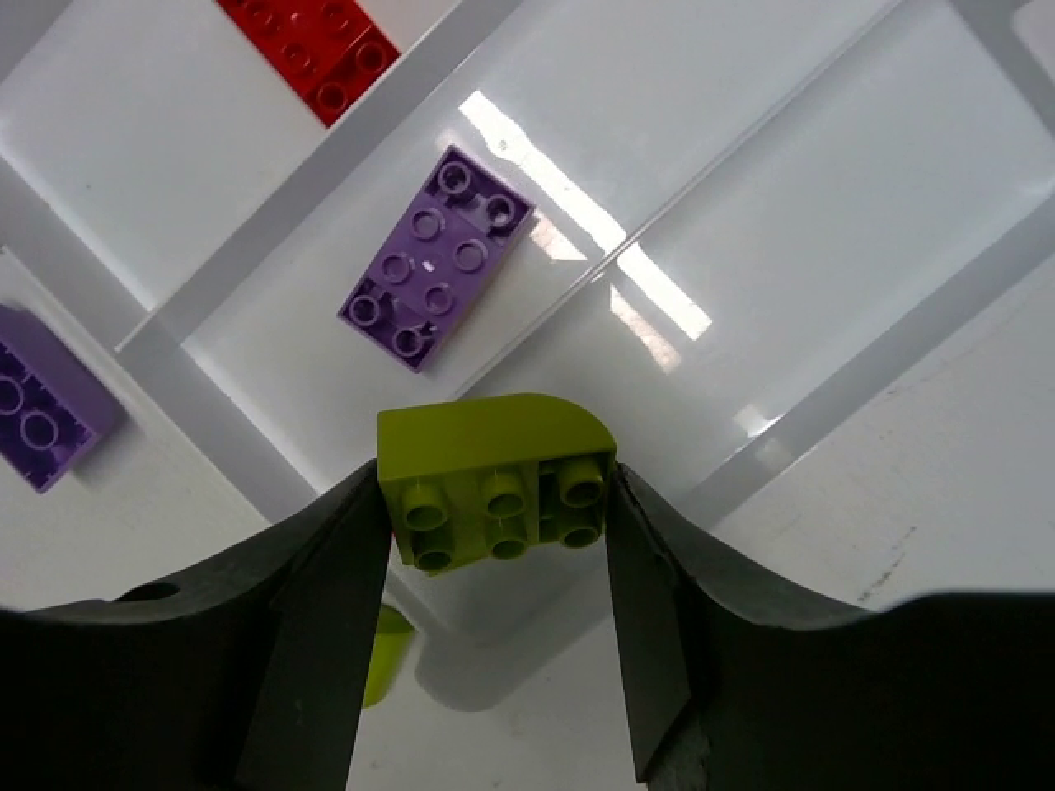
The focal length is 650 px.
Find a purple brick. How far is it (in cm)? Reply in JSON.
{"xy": [437, 259], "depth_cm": 19.5}
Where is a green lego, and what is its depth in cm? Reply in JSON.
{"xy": [500, 477], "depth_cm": 12.9}
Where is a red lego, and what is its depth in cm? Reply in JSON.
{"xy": [323, 45], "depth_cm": 18.8}
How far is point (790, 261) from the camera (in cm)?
20.9
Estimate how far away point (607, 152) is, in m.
0.21
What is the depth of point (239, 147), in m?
0.21
